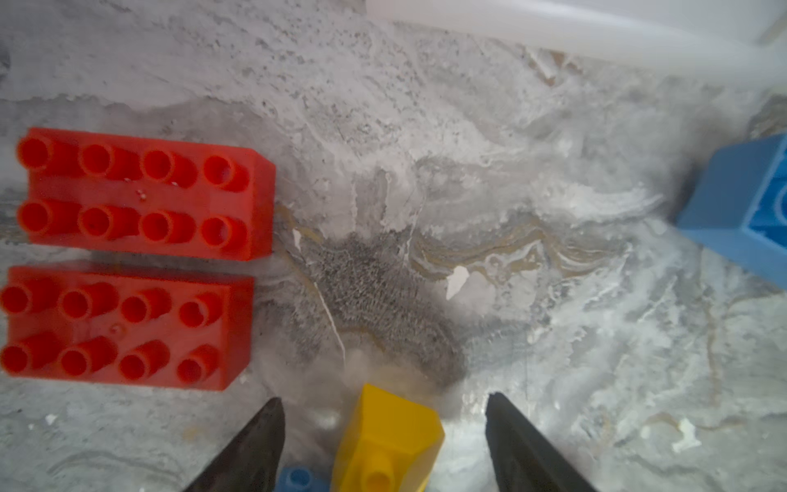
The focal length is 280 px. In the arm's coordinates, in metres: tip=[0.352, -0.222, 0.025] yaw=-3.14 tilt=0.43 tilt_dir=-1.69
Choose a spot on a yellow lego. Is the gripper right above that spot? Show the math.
Yellow lego: at (392, 441)
Spot straight below the gripper: (383, 414)
Error right in the picture: about 0.002 m
Error up in the picture: about -0.001 m
Picture right, in the arm's axes = (cos(yaw), sin(yaw)) = (cos(-3.14), sin(-3.14)) = (-1.000, -0.002)
Picture up, in the arm's axes = (-sin(yaw), cos(yaw)) = (0.002, -1.000)
Move = error right * picture right + error up * picture up = 0.002 * (-1.000, -0.002) + (-0.001) * (0.002, -1.000) = (-0.002, 0.001) m
Goal = tip + move = (0.352, -0.222) + (-0.002, 0.001) = (0.350, -0.221) m
Distance to move = sqrt((-0.002)^2 + 0.001^2) = 0.002 m
Lined up (within 0.02 m)? 0.002 < 0.02, so yes
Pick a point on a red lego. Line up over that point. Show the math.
Red lego: at (148, 326)
Spot straight below the gripper: (383, 414)
Error right in the picture: about -0.072 m
Error up in the picture: about 0.030 m
Picture right, in the arm's axes = (cos(yaw), sin(yaw)) = (cos(-3.14), sin(-3.14)) = (-1.000, -0.002)
Picture up, in the arm's axes = (-sin(yaw), cos(yaw)) = (0.002, -1.000)
Move = error right * picture right + error up * picture up = -0.072 * (-1.000, -0.002) + 0.030 * (0.002, -1.000) = (0.072, -0.030) m
Goal = tip + move = (0.352, -0.222) + (0.072, -0.030) = (0.424, -0.252) m
Distance to move = sqrt(0.072^2 + (-0.030)^2) = 0.078 m
Lined up before the move (within 0.02 m)? 0.078 >= 0.02, so no
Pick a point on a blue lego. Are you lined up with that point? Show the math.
Blue lego: at (296, 475)
Spot straight below the gripper: (383, 414)
Error right in the picture: about -0.030 m
Error up in the picture: about -0.024 m
Picture right, in the arm's axes = (cos(yaw), sin(yaw)) = (cos(-3.14), sin(-3.14)) = (-1.000, -0.002)
Picture up, in the arm's axes = (-sin(yaw), cos(yaw)) = (0.002, -1.000)
Move = error right * picture right + error up * picture up = -0.030 * (-1.000, -0.002) + (-0.024) * (0.002, -1.000) = (0.030, 0.024) m
Goal = tip + move = (0.352, -0.222) + (0.030, 0.024) = (0.382, -0.198) m
Distance to move = sqrt(0.030^2 + 0.024^2) = 0.038 m
Lined up (within 0.02 m)? 0.038 >= 0.02, so no
